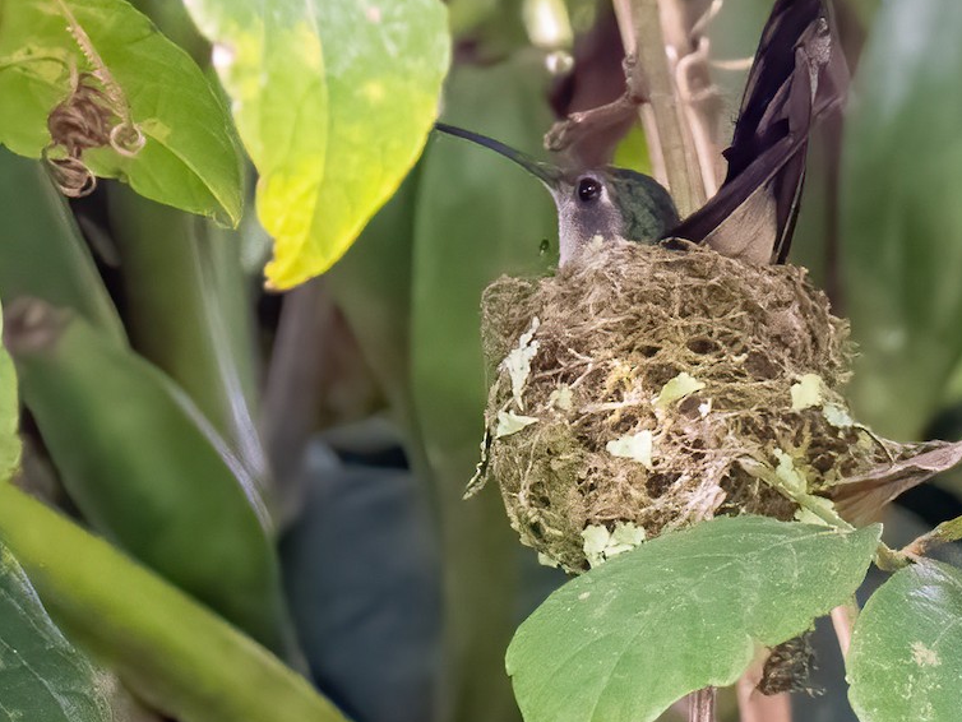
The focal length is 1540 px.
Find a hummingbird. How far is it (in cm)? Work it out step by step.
Position in the image: (750, 154)
Edge pixels: (560, 258), (842, 65)
Size in pixels = sqrt((842 - 560)^2 + (258 - 65)^2) = 342 px
Actual size ≈ 5.2 cm
Depth = focal length * actual size / size in pixels = 1540 * 5.2 / 342 = 23.4 cm
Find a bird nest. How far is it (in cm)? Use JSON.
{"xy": [673, 399], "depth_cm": 21.4}
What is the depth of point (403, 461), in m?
0.327
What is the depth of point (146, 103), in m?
0.195
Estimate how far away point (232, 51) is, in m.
0.128
